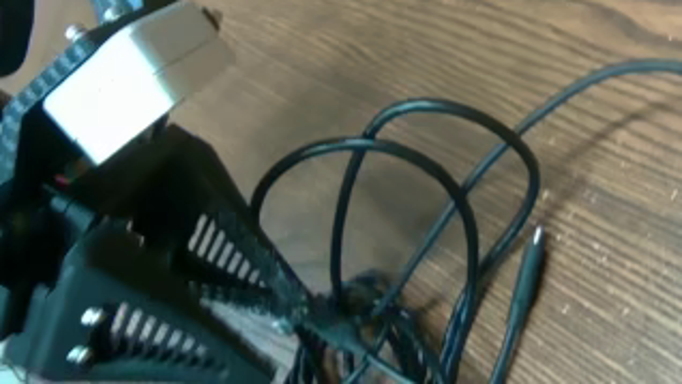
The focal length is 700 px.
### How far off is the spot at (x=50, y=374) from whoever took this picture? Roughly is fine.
around 23 cm

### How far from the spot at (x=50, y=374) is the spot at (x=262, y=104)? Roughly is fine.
around 26 cm

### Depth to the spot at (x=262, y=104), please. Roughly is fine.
around 46 cm

